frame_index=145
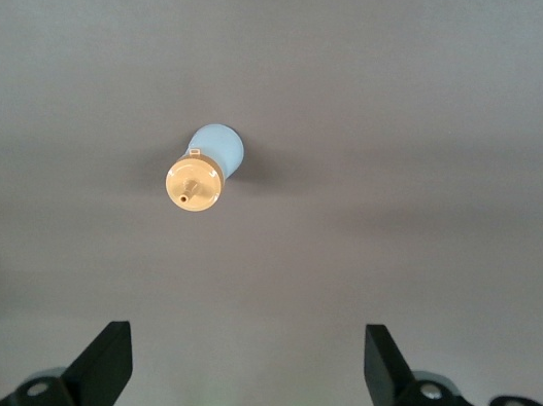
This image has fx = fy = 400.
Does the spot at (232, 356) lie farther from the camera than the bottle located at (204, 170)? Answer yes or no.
yes

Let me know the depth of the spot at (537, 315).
610 millimetres

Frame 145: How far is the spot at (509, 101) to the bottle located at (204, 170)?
403 millimetres

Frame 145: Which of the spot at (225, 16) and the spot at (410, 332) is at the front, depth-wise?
the spot at (225, 16)

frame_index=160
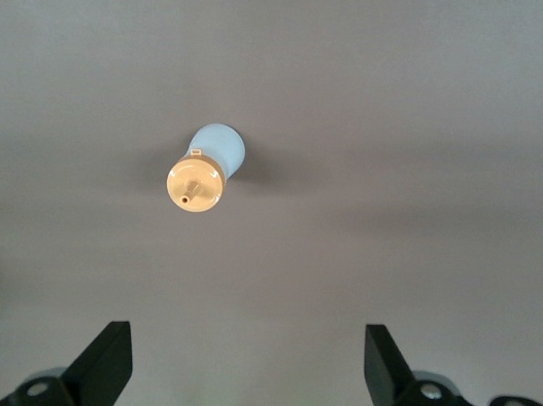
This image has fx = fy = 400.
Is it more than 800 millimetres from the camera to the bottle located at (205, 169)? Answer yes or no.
no

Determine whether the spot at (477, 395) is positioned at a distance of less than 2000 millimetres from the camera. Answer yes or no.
yes

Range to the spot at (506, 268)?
580 millimetres

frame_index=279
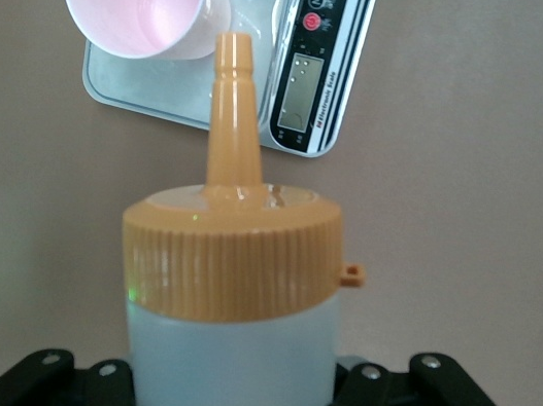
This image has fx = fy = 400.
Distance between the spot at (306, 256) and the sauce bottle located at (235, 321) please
174 millimetres

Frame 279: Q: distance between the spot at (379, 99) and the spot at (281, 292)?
259 millimetres

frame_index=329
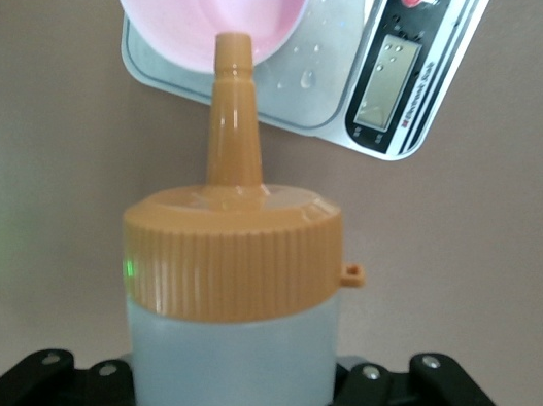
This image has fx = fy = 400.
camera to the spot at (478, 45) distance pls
236 millimetres

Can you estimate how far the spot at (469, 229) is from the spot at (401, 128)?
99 millimetres

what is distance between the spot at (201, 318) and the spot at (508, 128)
253 millimetres

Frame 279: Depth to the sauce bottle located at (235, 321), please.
73 millimetres

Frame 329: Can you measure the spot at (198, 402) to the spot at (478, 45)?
250 millimetres

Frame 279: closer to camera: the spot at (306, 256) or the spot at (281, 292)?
the spot at (281, 292)

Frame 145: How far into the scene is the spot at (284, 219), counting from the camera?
561 millimetres

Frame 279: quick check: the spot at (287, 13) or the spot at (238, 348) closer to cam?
the spot at (238, 348)

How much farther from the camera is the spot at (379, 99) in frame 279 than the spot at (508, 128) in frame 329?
49 millimetres

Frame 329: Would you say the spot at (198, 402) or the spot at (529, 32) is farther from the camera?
the spot at (529, 32)

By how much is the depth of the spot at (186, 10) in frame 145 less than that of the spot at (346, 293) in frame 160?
129 millimetres

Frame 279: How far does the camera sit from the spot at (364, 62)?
297 millimetres

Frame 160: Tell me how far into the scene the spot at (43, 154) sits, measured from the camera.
532 millimetres

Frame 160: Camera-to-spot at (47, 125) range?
518 millimetres

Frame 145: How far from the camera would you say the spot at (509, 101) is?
500 millimetres

